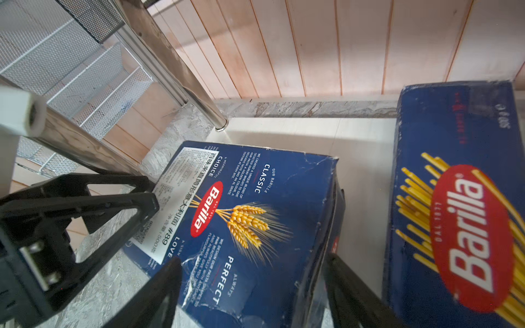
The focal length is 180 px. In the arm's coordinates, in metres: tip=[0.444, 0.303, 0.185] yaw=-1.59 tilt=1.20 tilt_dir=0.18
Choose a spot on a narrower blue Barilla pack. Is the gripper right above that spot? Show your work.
Narrower blue Barilla pack: at (454, 198)
Spot straight below the gripper: (276, 278)
Error right in the image ≈ 0.119 m
Error up in the image ≈ 0.040 m
Image right, in the arm's axes = (cos(yaw), sin(yaw)) = (cos(-1.59), sin(-1.59)) = (-0.019, -1.000)
Image up, in the arm's axes = (-sin(yaw), cos(yaw)) = (1.000, -0.019)
Move = error right × image right + error up × image up = 0.119 × (-0.019, -1.000) + 0.040 × (1.000, -0.019) = (0.038, -0.120) m
Goal = tip + move = (0.444, 0.303) + (0.038, -0.120) = (0.482, 0.183) m
Length of the move = √(0.038² + (-0.120)²) = 0.126 m
Lined up (within 0.02 m)? 0.126 ≥ 0.02, so no
